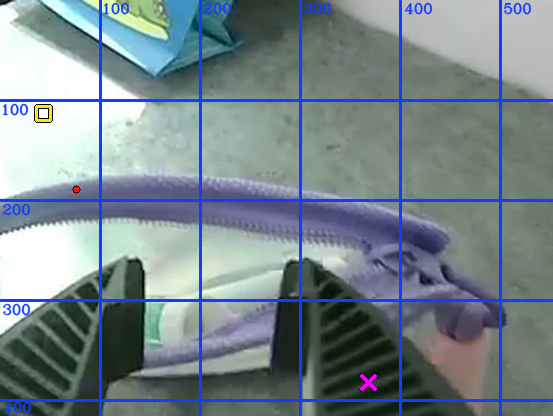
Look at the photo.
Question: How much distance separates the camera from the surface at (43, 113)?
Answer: 0.487 m

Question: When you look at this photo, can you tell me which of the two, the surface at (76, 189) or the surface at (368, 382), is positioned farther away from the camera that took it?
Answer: The surface at (76, 189)

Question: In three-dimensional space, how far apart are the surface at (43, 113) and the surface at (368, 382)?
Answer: 0.429 m

